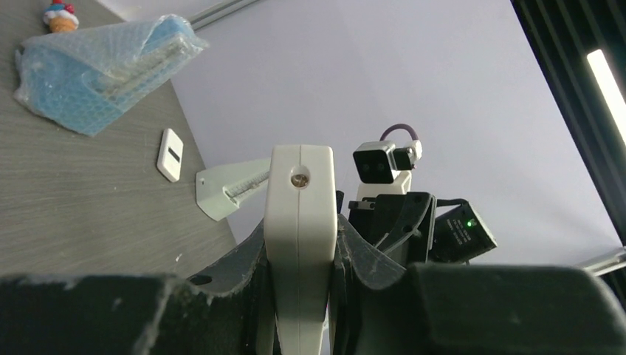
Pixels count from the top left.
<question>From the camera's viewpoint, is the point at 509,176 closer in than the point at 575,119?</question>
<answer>Yep</answer>
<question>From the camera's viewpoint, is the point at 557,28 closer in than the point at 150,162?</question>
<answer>Nope</answer>
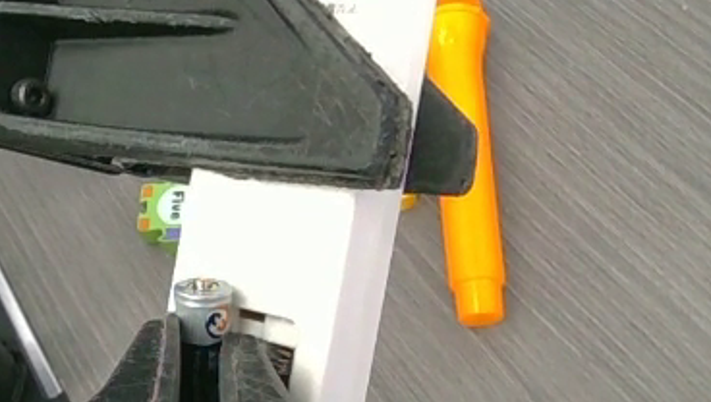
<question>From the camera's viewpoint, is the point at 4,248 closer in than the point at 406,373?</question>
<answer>Nope</answer>
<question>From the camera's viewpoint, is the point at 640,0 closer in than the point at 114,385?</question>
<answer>Nope</answer>
